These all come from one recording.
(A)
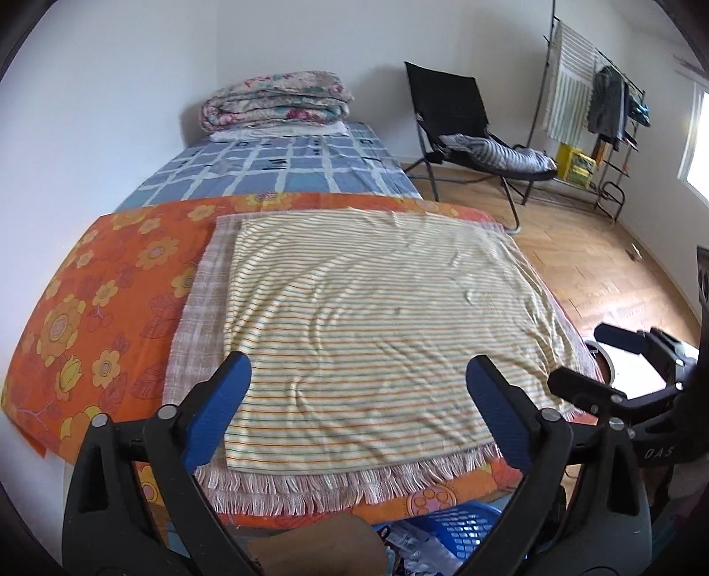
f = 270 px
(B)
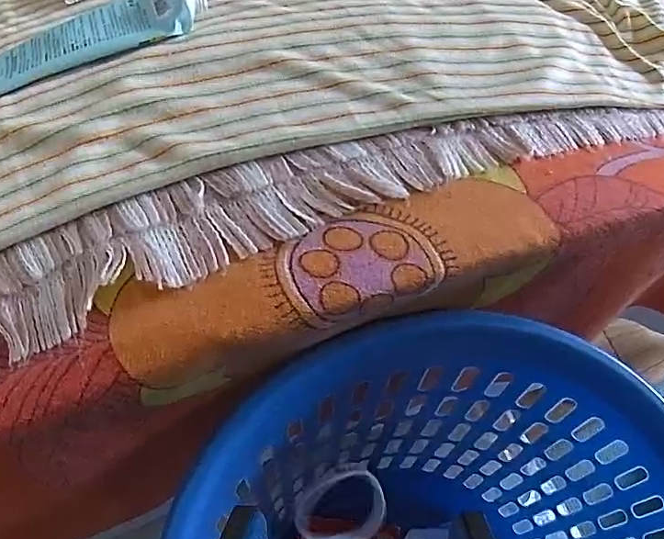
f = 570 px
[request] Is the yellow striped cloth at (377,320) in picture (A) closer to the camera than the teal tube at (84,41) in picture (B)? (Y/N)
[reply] N
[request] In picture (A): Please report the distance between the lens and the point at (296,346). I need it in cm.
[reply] About 32.3 cm
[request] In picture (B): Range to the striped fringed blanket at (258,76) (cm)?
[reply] About 22.1 cm
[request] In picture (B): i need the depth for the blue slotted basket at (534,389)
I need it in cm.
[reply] About 26.0 cm
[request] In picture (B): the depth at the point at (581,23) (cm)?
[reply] About 29.2 cm
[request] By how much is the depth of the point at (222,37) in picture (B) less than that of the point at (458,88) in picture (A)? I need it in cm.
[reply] 113.5 cm
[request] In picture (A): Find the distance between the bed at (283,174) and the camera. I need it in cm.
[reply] About 79.7 cm
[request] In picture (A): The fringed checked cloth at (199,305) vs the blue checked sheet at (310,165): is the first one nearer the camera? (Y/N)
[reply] Y
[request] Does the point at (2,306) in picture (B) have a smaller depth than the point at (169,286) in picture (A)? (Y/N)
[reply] Y
